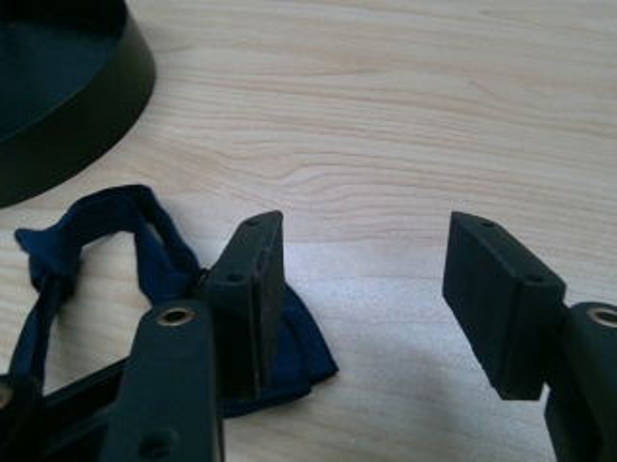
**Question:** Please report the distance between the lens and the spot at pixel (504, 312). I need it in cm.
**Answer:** 7.2 centimetres.

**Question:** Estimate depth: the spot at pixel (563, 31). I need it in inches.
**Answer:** 8.1 inches.

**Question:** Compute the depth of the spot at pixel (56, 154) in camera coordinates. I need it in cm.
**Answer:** 18.5 centimetres.

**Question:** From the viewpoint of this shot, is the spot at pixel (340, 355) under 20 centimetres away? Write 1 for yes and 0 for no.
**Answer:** 1

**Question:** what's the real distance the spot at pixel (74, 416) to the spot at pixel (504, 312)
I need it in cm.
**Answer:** 7.1 centimetres.

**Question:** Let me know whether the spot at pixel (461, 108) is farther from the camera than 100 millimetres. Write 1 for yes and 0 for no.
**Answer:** 1

